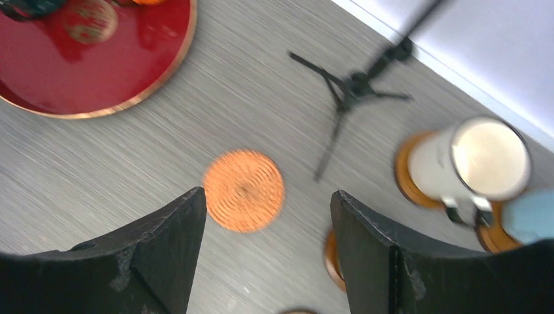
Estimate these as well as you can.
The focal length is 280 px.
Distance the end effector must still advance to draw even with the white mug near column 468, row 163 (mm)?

Roughly 113 mm ahead of the tips.

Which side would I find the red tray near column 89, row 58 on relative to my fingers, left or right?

Easy: left.

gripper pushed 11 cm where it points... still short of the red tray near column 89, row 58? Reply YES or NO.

YES.

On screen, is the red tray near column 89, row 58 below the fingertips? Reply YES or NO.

NO.

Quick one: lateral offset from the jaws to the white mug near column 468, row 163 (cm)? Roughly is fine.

Should be 22 cm to the right.

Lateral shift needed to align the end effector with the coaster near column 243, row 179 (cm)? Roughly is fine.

About 4 cm to the left.

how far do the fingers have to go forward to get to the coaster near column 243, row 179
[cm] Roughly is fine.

Close to 14 cm.

